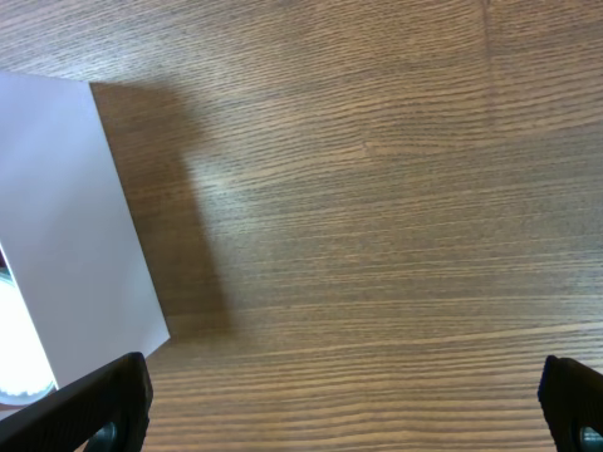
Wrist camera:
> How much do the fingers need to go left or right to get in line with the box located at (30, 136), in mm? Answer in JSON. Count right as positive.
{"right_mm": -178}
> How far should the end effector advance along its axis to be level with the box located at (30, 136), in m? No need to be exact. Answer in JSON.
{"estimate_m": 0.15}
